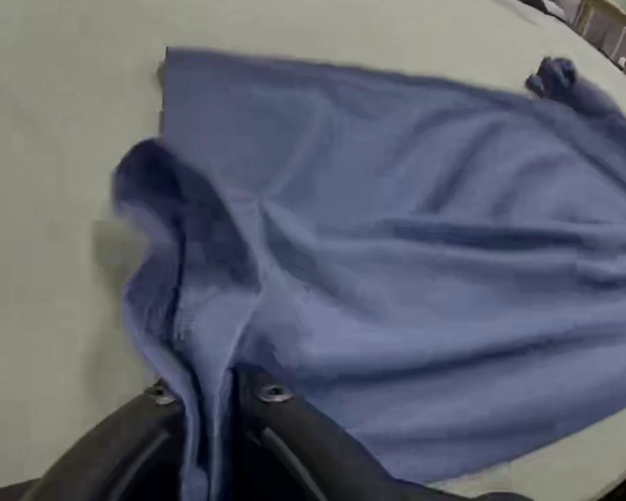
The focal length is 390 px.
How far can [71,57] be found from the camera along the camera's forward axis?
0.825 ft

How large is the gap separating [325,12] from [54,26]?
333mm

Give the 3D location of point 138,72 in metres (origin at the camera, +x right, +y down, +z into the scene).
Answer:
(-0.132, -0.141, 0.258)

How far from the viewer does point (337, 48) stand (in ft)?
1.20

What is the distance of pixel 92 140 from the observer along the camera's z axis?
0.20 metres

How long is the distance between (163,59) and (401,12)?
41.9 cm

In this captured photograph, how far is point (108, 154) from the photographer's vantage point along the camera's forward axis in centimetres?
20.0

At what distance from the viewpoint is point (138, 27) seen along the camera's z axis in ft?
1.01

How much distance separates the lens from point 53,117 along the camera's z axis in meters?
0.20

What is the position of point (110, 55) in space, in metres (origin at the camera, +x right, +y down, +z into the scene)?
(-0.165, -0.165, 0.264)

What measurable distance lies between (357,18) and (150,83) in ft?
1.07

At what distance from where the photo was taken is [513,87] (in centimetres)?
43.6

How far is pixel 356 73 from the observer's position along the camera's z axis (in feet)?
0.96

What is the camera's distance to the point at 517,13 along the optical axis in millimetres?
829

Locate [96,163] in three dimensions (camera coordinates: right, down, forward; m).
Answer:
(-0.124, -0.050, 0.195)
